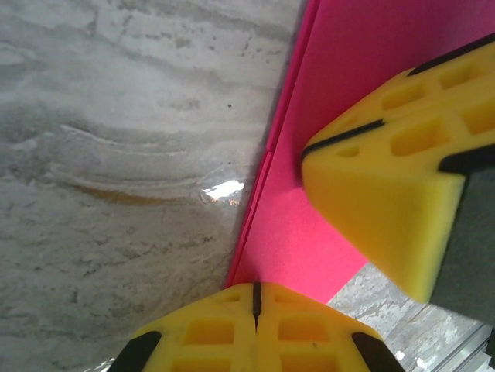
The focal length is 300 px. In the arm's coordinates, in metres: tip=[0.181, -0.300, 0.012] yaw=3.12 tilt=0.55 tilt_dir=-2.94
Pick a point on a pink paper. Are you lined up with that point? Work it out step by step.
Pink paper: pixel (354, 44)
Spot straight below the gripper: (252, 297)
Gap right in the picture ≈ 0.030 m
Gap up in the picture ≈ 0.073 m
Picture right, in the arm's axes = (cos(yaw), sin(yaw)) = (cos(3.12), sin(3.12)) = (-1.000, 0.022)
Picture up, in the arm's axes = (-sin(yaw), cos(yaw)) = (-0.022, -1.000)
Move = gap right × picture right + gap up × picture up = 0.030 × (-1.000, 0.022) + 0.073 × (-0.022, -1.000) = (-0.032, -0.072) m
Goal = tip + move = (0.181, -0.300) + (-0.032, -0.072) = (0.149, -0.372) m
Distance to move = √((-0.032)² + (-0.072)²) = 0.079 m
Lined up (within 0.02 m)? 0.079 ≥ 0.02, so no
